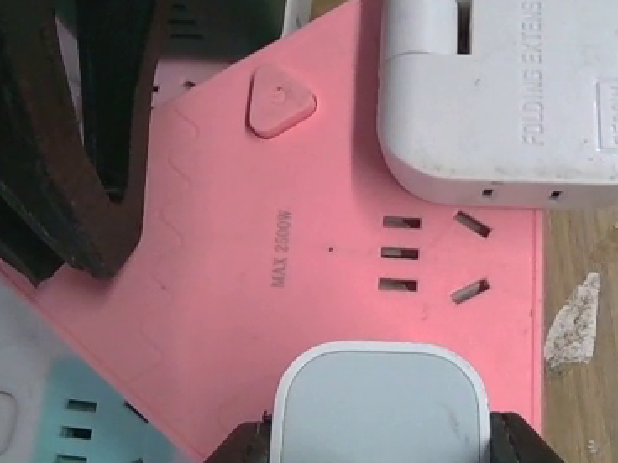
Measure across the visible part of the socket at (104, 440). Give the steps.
Actual size ≈ 3.3 cm
Edges: (38, 429), (171, 453)
Size in the image = √((171 − 38)² + (453 − 429)²) = 135 px
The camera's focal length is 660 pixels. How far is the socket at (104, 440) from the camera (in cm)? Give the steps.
Depth = focal length × actual size ÷ size in the image = 660 × 3.3 ÷ 135 = 16.1 cm
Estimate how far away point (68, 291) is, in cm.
13.3
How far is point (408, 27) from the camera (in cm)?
12.7
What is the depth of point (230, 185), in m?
0.14
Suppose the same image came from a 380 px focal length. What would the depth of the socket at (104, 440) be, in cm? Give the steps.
Depth = focal length × actual size ÷ size in the image = 380 × 3.3 ÷ 135 = 9.3 cm
